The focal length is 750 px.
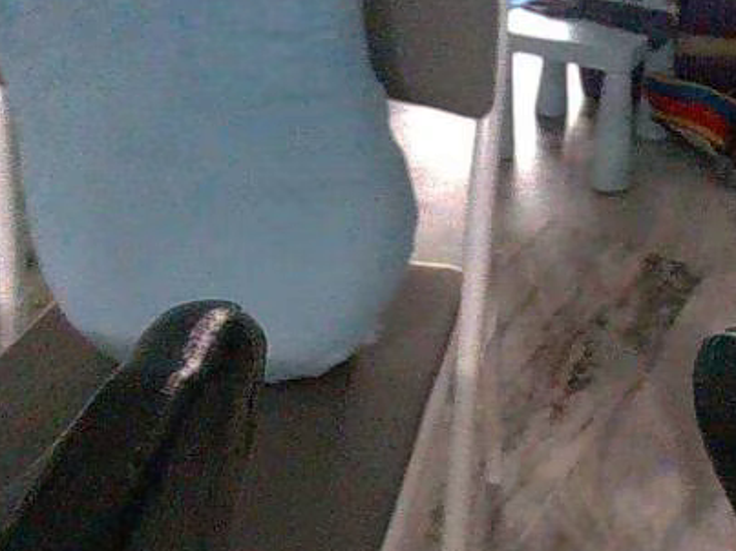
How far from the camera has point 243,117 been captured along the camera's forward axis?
1.605 feet

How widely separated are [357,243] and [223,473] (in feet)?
1.356

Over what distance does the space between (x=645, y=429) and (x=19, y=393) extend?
0.727 meters

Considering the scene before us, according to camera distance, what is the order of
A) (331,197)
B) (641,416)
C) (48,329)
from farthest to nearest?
(641,416) → (48,329) → (331,197)

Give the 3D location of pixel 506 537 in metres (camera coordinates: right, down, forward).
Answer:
(0.162, 0.307, 0.840)

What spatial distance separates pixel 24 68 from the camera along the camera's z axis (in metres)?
0.528

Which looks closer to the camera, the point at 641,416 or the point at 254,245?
the point at 254,245

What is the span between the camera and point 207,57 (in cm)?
48.7

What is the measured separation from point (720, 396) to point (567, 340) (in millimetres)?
1010

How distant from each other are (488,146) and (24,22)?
32.3cm

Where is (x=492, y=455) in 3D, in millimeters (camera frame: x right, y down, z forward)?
(158, 231, 927)

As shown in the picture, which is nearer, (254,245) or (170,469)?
(170,469)

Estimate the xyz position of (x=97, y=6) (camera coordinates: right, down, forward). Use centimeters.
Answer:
(-17.5, -17.5, 50.1)

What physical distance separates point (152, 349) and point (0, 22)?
52.8 cm

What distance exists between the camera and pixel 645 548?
807 millimetres

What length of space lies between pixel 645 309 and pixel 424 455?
2.336 ft

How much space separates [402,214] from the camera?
50.6cm

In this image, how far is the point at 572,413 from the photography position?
3.165 ft

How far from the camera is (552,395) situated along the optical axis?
3.250 ft

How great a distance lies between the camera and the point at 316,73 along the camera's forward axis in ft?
1.573

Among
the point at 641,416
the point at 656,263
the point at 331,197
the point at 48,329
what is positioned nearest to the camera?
the point at 331,197

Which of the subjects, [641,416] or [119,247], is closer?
[119,247]

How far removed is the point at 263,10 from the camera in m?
0.474
